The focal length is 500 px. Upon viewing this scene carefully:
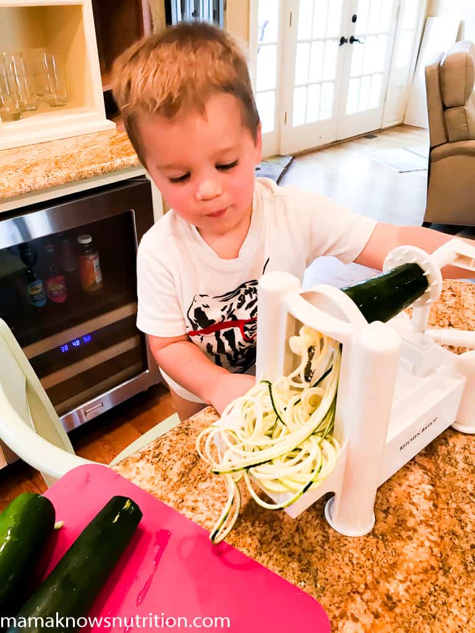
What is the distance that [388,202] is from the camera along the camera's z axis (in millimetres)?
3809

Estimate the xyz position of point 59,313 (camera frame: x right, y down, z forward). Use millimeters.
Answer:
(-586, -11, 1627)

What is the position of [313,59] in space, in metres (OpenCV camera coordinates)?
(0.72, -2.41, 4.64)

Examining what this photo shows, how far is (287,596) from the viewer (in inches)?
17.8

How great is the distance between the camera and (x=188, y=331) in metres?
0.92

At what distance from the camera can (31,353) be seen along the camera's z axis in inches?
61.0

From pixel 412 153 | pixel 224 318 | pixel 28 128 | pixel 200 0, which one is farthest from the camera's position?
pixel 412 153

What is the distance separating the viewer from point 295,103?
15.5 feet

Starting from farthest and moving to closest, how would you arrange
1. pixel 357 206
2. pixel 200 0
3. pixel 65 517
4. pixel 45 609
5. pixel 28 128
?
pixel 357 206 → pixel 200 0 → pixel 28 128 → pixel 65 517 → pixel 45 609

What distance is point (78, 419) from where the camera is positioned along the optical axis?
5.56ft

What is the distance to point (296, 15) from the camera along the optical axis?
4.21 metres

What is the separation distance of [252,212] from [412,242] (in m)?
0.29

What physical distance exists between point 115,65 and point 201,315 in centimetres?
44

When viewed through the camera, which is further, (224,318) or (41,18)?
(41,18)

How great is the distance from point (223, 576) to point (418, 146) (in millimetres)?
5472

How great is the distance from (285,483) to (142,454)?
25 centimetres

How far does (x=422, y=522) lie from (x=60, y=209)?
1164 millimetres

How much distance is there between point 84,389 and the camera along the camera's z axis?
1742 millimetres

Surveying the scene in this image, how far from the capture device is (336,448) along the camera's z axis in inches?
18.1

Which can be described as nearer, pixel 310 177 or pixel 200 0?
pixel 200 0

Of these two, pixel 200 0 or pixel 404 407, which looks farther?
pixel 200 0

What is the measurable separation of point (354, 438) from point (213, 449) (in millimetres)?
216

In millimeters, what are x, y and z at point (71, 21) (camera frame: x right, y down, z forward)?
(-531, -943, 1585)
